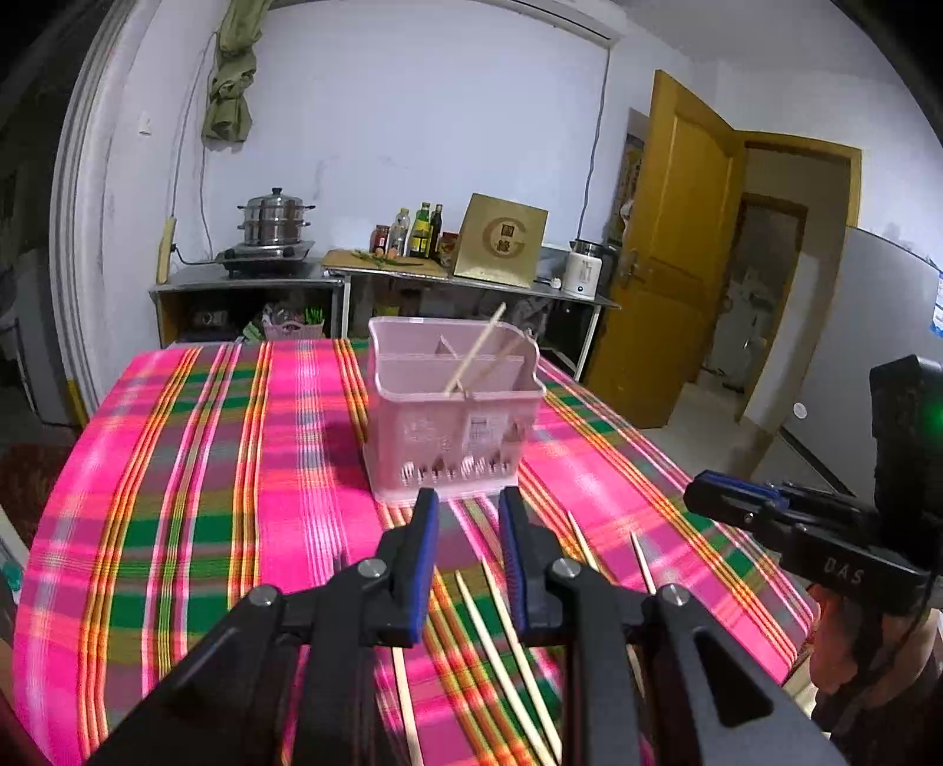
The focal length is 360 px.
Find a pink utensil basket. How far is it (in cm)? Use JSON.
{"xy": [460, 442], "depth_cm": 30.5}
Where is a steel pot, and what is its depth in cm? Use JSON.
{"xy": [273, 219], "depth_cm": 103.8}
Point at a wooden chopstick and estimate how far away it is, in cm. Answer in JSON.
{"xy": [512, 695], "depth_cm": 17.5}
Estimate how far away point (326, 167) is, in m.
1.241
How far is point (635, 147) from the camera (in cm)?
146.8
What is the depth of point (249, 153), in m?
1.081
